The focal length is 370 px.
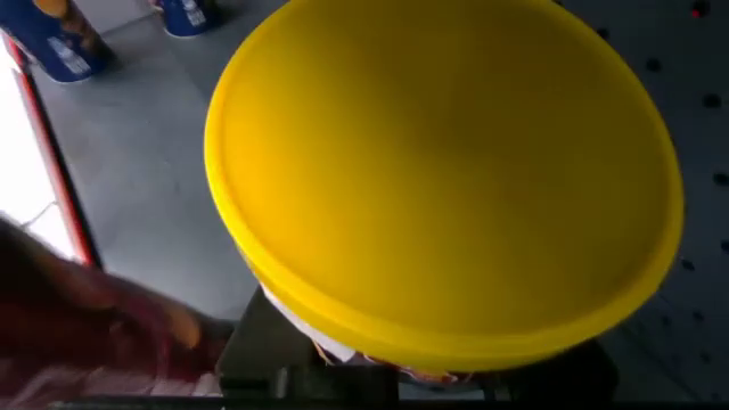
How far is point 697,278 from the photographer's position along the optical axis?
7.69 inches

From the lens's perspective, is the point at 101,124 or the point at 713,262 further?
the point at 101,124

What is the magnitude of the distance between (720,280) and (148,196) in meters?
0.39

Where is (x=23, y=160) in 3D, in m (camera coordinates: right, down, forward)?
(-0.318, -0.044, 0.361)

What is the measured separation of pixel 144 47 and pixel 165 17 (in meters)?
0.04

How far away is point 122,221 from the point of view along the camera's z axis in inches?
12.26

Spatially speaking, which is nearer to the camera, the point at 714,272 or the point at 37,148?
the point at 714,272

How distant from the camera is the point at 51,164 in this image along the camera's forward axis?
34.4 centimetres

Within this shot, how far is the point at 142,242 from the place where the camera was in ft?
0.99

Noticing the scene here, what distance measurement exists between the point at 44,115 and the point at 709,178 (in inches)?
20.22

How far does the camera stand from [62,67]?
1.223 feet

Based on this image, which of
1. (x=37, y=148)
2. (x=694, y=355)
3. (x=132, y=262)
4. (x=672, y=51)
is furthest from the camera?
(x=37, y=148)

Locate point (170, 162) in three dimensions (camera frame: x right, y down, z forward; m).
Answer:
(-0.168, -0.039, 0.338)

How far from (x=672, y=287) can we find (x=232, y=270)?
11.17 inches

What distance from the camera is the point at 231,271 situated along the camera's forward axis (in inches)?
11.27

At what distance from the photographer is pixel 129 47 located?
0.42 m

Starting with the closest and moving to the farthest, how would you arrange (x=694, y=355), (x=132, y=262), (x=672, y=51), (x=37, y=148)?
(x=672, y=51) < (x=694, y=355) < (x=132, y=262) < (x=37, y=148)

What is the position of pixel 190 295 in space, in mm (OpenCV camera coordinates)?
(-123, 66, 278)

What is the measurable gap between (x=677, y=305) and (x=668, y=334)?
0.03 m

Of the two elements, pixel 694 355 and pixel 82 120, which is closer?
pixel 694 355

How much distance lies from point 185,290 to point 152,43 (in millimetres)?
297

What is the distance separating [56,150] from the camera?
0.35 metres

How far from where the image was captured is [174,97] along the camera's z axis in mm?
377
